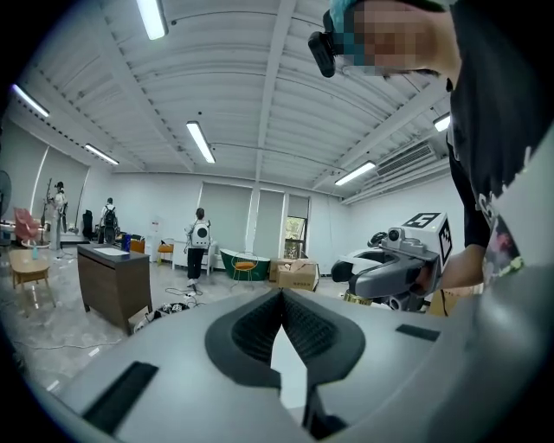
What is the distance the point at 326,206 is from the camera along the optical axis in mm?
4227

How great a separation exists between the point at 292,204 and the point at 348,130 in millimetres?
2732

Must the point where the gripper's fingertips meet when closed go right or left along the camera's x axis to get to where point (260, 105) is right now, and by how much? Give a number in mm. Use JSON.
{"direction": "left", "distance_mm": 266}

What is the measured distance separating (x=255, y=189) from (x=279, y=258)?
2225mm

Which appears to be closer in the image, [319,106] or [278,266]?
[319,106]

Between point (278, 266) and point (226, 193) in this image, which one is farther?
point (226, 193)

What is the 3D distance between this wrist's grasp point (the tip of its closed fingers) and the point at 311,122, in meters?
2.39

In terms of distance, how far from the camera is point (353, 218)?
4.13m

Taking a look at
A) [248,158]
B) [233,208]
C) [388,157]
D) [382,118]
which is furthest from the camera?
[233,208]

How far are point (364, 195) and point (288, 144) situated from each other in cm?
263.3

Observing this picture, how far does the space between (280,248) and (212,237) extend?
6.674ft

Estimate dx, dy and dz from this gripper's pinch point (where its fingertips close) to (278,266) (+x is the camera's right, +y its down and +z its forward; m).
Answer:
(0.003, 1.005, 2.865)

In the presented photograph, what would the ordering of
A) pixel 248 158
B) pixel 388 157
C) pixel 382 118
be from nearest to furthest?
1. pixel 382 118
2. pixel 388 157
3. pixel 248 158

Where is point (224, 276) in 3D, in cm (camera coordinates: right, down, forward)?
(-136.0, 141.8, 306.5)

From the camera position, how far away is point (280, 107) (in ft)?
5.09

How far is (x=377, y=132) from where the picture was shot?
1510 mm

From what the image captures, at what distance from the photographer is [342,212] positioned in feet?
14.10

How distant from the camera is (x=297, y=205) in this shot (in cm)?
424.1

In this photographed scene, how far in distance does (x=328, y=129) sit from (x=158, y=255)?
5.12 m

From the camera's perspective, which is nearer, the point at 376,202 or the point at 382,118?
the point at 382,118

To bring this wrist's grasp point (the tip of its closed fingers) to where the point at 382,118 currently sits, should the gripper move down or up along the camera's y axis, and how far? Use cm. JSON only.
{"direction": "up", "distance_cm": 159.3}

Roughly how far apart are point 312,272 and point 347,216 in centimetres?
275.6

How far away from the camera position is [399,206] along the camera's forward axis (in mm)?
2517

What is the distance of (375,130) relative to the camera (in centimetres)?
154.9

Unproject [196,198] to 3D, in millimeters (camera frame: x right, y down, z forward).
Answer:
(-2425, -680, 3530)

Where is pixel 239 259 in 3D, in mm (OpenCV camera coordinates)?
(-906, 897, 2946)

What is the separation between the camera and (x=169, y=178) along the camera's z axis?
3360mm
